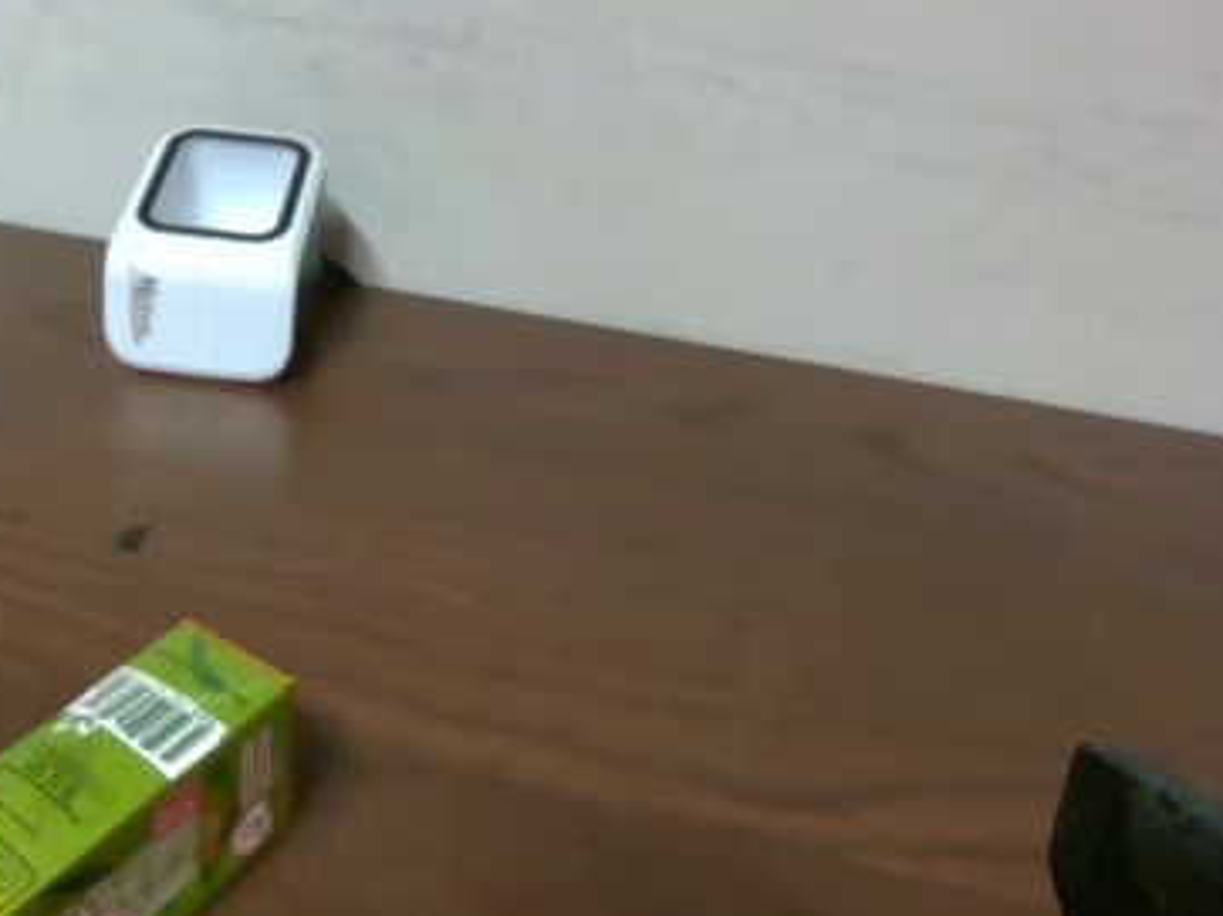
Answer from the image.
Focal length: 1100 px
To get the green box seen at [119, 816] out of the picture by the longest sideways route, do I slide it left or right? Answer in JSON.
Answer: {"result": "right"}
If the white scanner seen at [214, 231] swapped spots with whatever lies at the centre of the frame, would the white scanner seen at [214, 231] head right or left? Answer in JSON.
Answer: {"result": "right"}
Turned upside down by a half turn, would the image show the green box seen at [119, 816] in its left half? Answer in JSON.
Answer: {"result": "no"}
